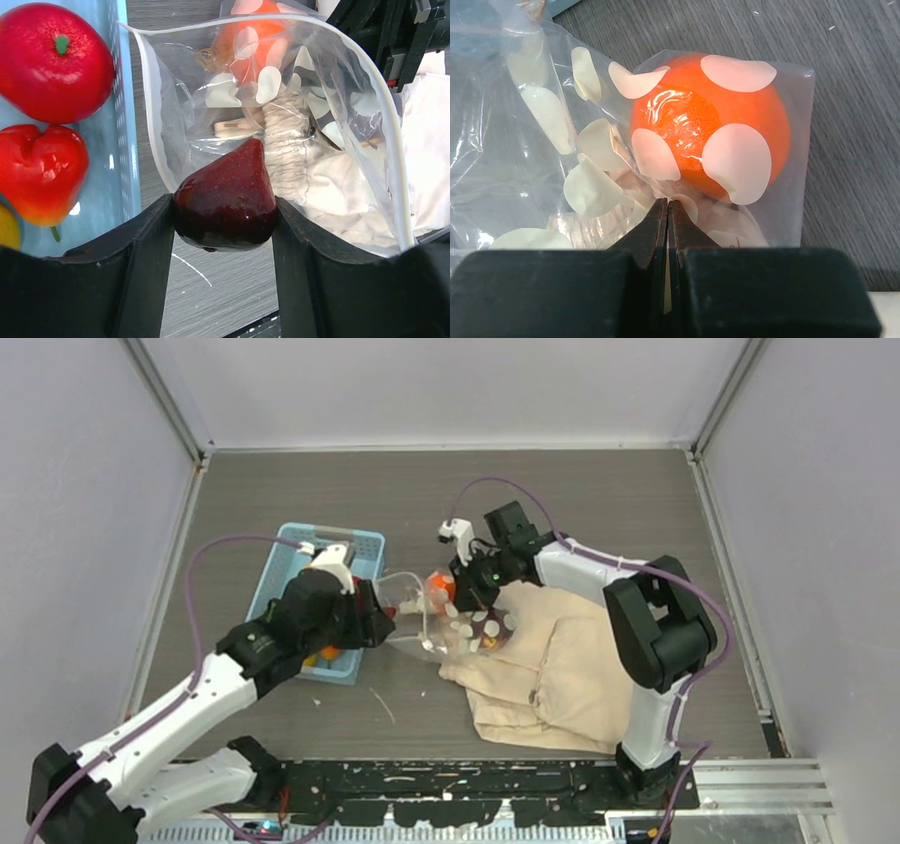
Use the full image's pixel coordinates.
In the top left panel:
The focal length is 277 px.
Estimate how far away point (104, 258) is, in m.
0.065
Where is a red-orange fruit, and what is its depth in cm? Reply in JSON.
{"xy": [38, 176], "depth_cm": 18.0}
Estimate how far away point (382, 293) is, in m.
0.048
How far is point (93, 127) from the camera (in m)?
0.242
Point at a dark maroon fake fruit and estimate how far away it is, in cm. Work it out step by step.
Location: (226, 201)
Endpoints: (174, 211), (271, 188)
Span in pixels = sqrt((271 - 174)**2 + (211 - 188)**2) = 100 px
Physical span ~ 4.7 cm
Depth = focal length * physical span / span in pixels = 277 * 4.7 / 100 = 13.0 cm
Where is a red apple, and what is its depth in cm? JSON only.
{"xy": [53, 59], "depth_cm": 16.7}
